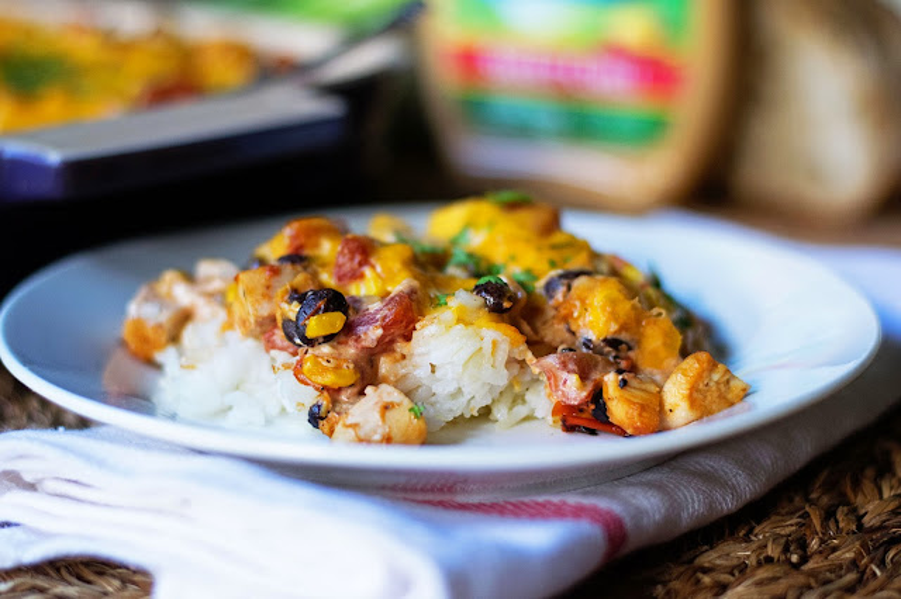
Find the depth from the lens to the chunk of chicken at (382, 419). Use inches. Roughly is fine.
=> It's about 15 inches away.
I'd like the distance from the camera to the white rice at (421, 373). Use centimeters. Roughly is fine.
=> 42 centimeters.
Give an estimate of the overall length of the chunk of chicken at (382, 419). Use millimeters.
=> I'd guess 23 millimeters.
